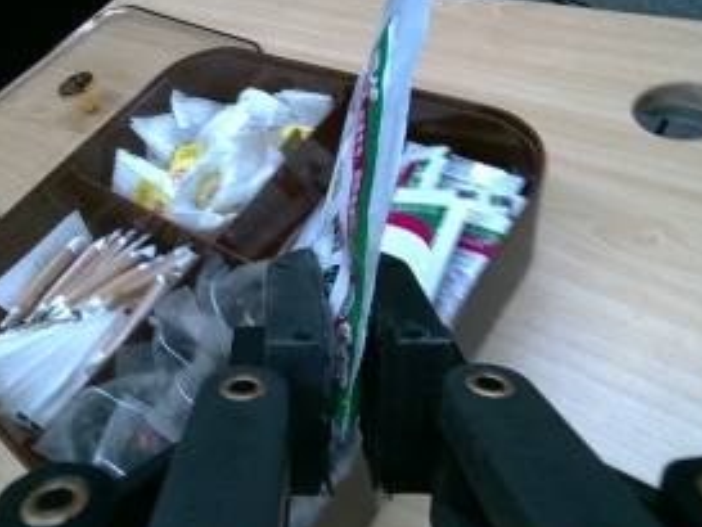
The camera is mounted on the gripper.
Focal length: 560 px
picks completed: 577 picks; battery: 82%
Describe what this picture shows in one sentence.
A black gripper holds a white packet with green and red print above a brown divided tray of small packets on a light wood table.

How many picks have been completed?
577 picks

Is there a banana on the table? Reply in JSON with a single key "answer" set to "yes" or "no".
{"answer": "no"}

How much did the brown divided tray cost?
Can't tell from the photo.

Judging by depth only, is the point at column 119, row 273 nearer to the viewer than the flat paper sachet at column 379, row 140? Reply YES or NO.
NO

